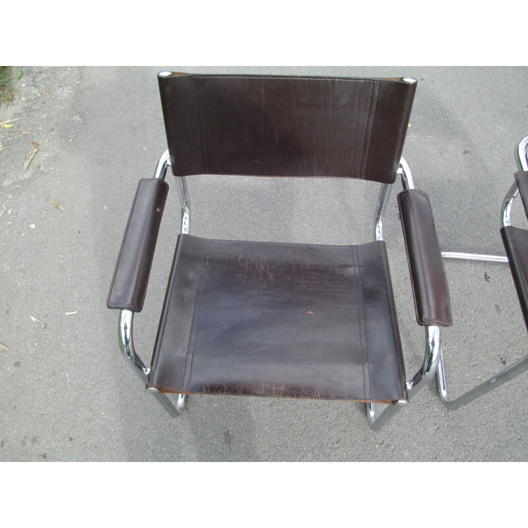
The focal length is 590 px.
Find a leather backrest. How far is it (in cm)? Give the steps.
Position in the image: (285, 125)
Opposite edges: (164, 119), (406, 129)
Size in the image = √((406 − 164)² + (129 − 119)²) = 242 px
Physical size ≈ 46.3 cm
Depth = focal length × physical size ÷ size in the image = 590 × 46.3 ÷ 242 = 112.9 cm
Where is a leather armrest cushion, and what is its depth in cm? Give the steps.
Position in the image: (424, 259)
Opposite edges: (411, 189), (439, 325)
Size in the image = √((439 − 411)² + (325 − 189)²) = 139 px
Physical size ≈ 24.4 cm
Depth = focal length × physical size ÷ size in the image = 590 × 24.4 ÷ 139 = 103.6 cm
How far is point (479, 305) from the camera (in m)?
1.547
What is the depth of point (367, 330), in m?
1.154
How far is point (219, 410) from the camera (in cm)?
141.3
